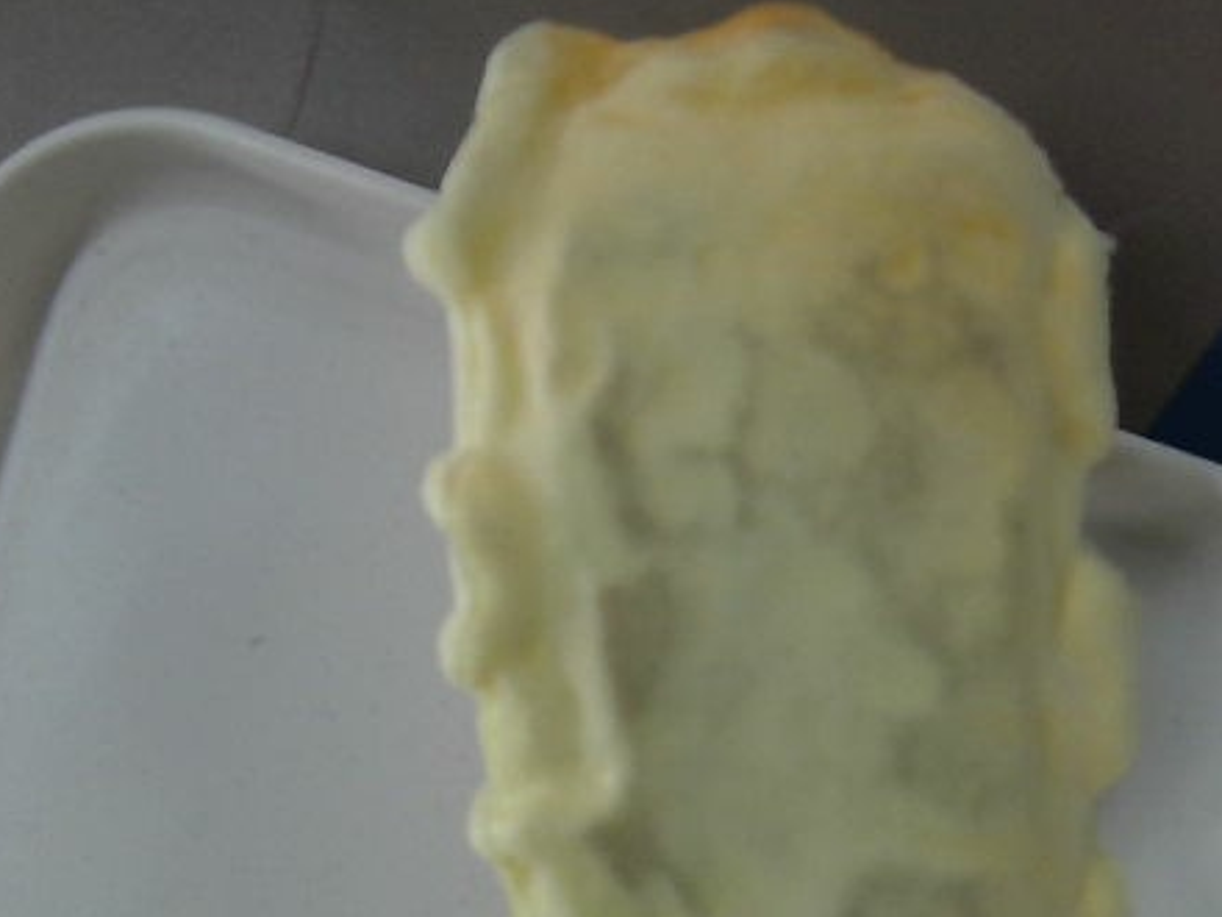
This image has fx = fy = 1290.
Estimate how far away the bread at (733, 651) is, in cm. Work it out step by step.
True size ≈ 6.8 cm
Endpoints: (444, 668), (1126, 628)
Size in pixels = sqrt((1126 - 444)^2 + (668 - 628)^2) = 683 px
Distance = focal length * true size / size in pixels = 1290 * 6.8 / 683 = 12.8 cm
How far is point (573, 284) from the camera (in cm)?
11.4
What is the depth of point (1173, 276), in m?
0.161
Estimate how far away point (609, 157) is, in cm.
11.4
